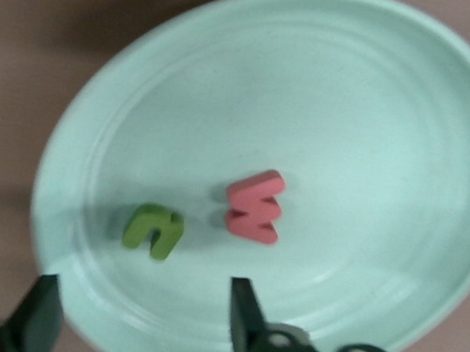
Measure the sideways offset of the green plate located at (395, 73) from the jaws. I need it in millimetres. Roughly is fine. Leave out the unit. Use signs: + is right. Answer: 99
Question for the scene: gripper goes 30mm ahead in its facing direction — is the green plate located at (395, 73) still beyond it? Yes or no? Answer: no
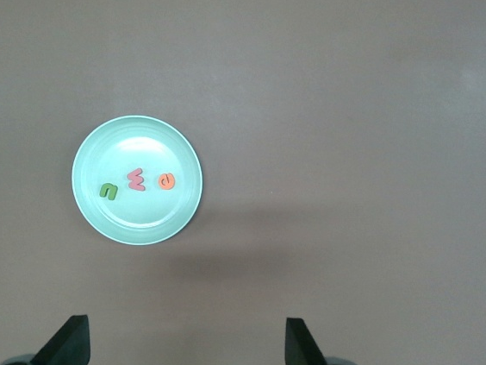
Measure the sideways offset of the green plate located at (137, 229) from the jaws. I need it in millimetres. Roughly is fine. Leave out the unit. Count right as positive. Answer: -106
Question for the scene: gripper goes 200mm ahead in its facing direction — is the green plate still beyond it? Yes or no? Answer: yes
